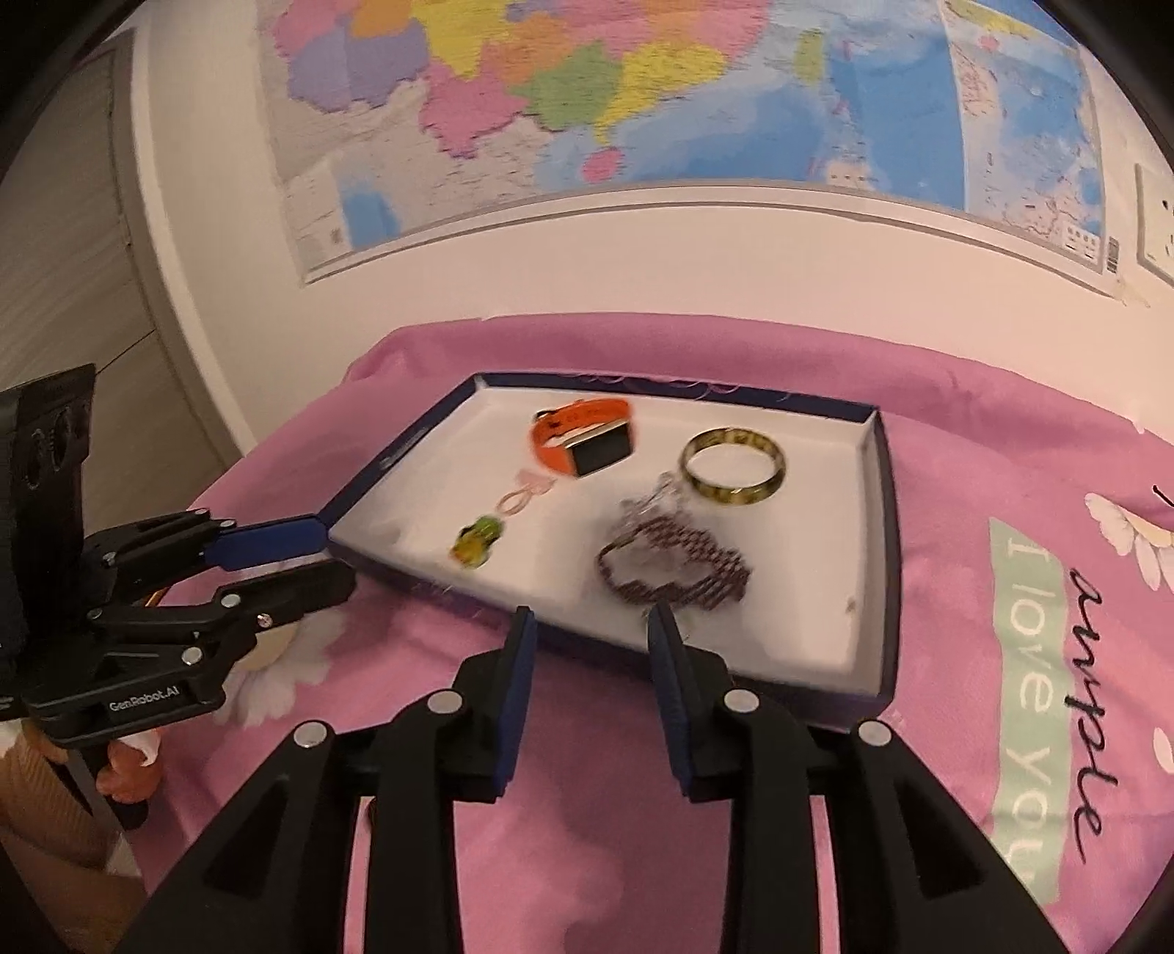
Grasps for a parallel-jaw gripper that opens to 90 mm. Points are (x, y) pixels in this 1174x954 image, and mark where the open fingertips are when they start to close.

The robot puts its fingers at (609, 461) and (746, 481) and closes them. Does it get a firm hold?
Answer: No

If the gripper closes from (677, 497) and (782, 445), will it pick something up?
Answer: Yes

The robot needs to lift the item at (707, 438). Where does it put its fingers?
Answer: [[661, 464], [802, 473]]

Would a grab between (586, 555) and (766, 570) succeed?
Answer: Yes

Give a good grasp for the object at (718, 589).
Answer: [[582, 558], [768, 566]]

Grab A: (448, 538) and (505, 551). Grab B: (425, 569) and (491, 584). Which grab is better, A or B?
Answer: A

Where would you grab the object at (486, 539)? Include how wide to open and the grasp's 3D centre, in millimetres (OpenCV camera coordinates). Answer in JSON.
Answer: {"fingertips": [[444, 539], [510, 548]], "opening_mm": 43, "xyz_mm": [-62, 19, 238]}

